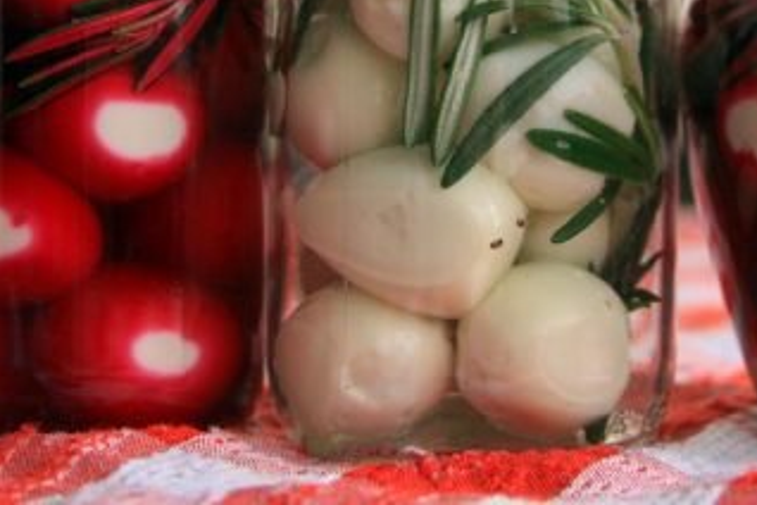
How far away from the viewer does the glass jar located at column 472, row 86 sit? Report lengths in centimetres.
The estimated depth of the glass jar located at column 472, row 86 from the camera is 44.2 centimetres.
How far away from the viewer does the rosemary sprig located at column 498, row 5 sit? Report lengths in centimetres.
The estimated depth of the rosemary sprig located at column 498, row 5 from the camera is 44.5 centimetres.
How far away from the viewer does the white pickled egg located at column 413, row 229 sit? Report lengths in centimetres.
The estimated depth of the white pickled egg located at column 413, row 229 from the camera is 43.9 centimetres.
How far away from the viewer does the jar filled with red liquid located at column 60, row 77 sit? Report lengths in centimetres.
The estimated depth of the jar filled with red liquid located at column 60, row 77 from the camera is 45.7 centimetres.
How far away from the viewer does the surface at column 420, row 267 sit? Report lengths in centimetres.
The estimated depth of the surface at column 420, row 267 from the camera is 43.9 centimetres.
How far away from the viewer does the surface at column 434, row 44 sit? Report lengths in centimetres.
The estimated depth of the surface at column 434, row 44 from the camera is 44.3 centimetres.
